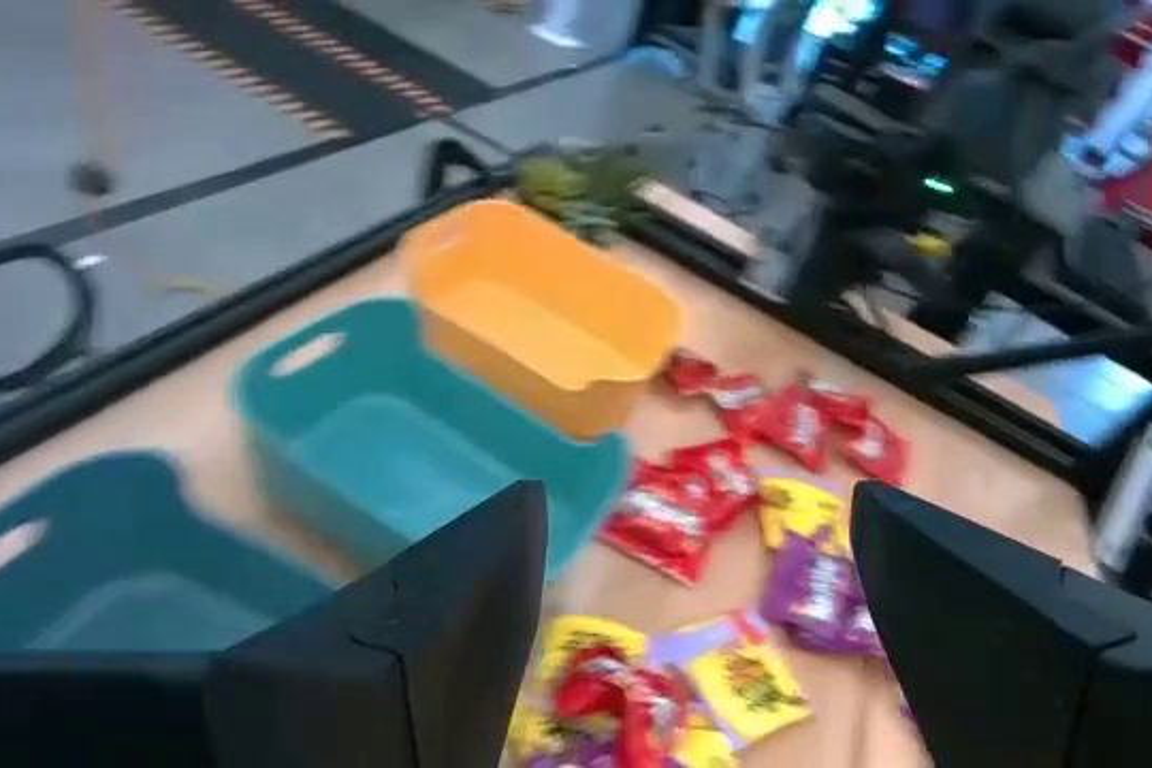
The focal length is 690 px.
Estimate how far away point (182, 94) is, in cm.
219.7
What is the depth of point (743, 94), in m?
2.90
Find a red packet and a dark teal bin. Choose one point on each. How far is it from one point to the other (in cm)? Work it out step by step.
Red packet: at (717, 459), depth ≈ 54.5 cm
Dark teal bin: at (135, 579), depth ≈ 33.2 cm
Gap in the image plane ≈ 30.5 cm
Depth gap = 54.5 − 33.2 = 21.3 cm
Total distance = √(gap in the image plane² + depth gap²) = √(30.5² + 21.3²) = 37.2 cm
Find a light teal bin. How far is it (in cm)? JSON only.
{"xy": [391, 440], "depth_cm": 45.7}
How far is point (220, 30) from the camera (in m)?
2.60
